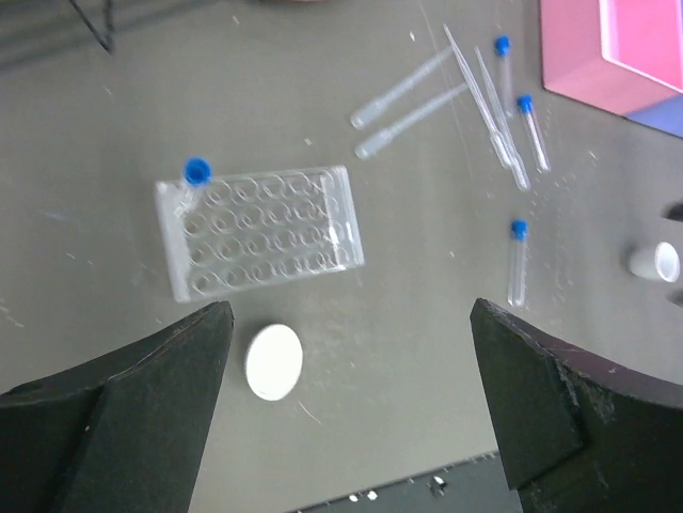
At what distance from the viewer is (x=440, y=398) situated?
0.377 m

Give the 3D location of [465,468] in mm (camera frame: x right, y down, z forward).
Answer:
(109, 194, 381)

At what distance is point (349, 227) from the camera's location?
1.137 feet

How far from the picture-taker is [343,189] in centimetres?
34.6

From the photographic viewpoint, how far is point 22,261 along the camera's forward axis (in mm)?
250

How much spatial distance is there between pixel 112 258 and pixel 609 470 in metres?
0.285

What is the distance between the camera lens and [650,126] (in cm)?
56.0

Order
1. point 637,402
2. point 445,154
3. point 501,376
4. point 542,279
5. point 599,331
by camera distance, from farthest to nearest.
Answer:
point 599,331 > point 542,279 > point 445,154 > point 501,376 > point 637,402

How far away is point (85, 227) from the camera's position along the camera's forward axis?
0.266m

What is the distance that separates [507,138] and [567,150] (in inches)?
3.85

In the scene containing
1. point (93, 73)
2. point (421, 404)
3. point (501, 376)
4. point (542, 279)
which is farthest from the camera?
point (542, 279)

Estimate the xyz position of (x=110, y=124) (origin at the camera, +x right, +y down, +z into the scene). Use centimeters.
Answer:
(-15.8, -8.9, 27.6)

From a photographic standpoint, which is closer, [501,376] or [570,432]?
[570,432]

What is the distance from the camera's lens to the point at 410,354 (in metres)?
0.366

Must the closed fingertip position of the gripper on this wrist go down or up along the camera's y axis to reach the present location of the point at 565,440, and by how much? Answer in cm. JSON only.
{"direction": "down", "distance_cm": 1.8}

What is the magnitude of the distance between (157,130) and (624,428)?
0.307 m

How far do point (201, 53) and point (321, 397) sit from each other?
27.5 cm

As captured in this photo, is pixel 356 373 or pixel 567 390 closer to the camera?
pixel 567 390

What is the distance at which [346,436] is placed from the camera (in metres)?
0.334

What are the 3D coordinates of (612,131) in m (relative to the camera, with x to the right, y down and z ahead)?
(0.337, -0.159, 0.524)

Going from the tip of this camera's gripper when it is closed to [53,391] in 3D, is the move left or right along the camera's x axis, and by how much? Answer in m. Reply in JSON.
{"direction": "left", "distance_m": 0.050}

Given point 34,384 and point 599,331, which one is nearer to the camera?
point 34,384

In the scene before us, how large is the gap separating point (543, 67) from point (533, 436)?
48.8 cm

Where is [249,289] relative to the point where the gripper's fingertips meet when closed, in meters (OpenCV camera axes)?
(-0.073, 0.004, 0.159)

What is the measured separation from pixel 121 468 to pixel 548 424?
8.8 centimetres

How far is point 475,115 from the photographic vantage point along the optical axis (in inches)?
16.64

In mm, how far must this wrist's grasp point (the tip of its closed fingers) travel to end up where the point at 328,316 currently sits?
188
